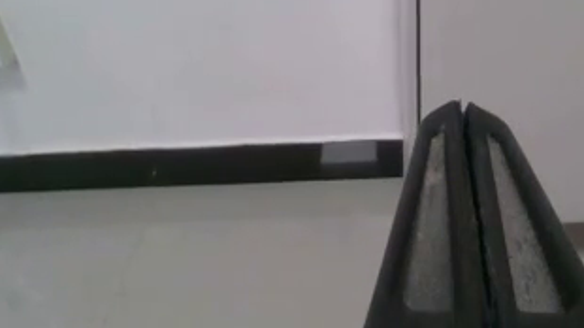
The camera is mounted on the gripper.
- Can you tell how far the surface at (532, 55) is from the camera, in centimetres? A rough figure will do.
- About 53 centimetres.
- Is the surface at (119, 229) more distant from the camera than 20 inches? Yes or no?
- Yes.
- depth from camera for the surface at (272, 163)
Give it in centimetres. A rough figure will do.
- About 92 centimetres.
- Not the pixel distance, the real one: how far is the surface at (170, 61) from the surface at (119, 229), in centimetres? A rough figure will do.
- About 24 centimetres.
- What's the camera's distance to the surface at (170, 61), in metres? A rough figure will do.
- About 0.85 metres.
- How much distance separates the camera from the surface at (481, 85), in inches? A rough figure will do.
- About 22 inches.
